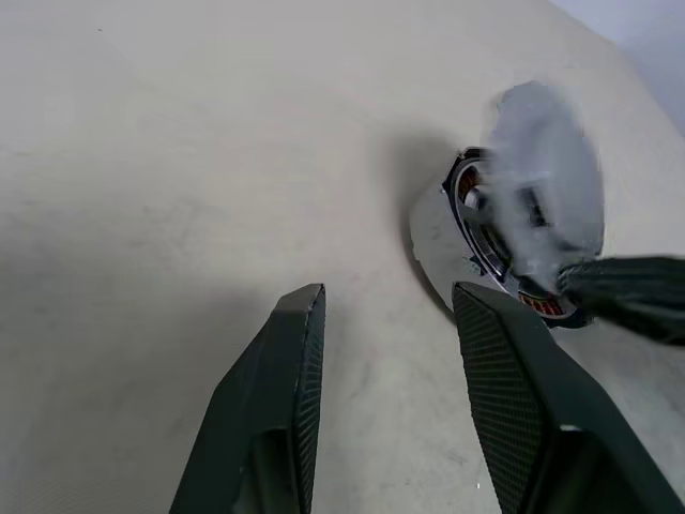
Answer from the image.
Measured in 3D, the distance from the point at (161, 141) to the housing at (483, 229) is 12.5 centimeters.
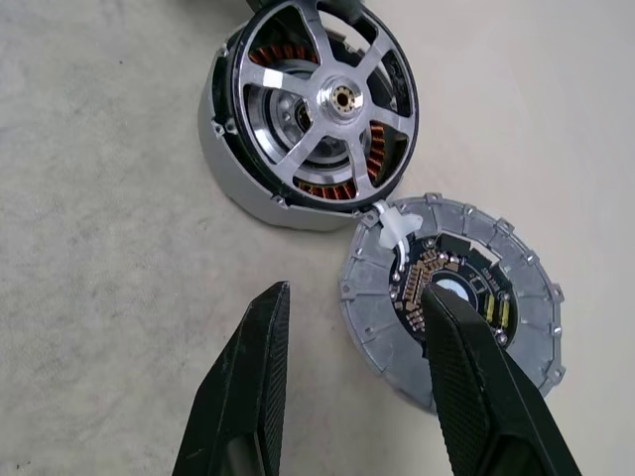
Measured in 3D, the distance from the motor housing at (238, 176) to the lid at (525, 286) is 11.5 centimeters.
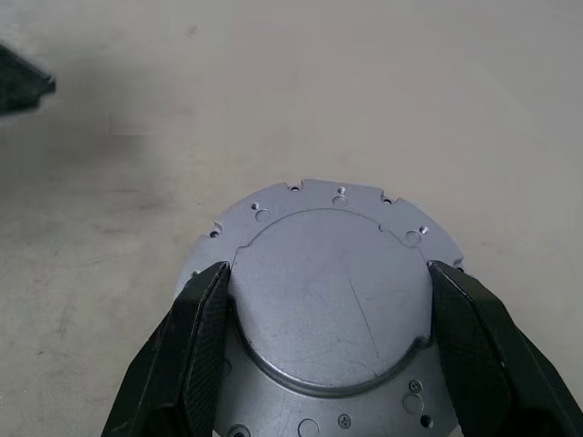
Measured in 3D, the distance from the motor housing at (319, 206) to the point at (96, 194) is 10.1 centimeters.
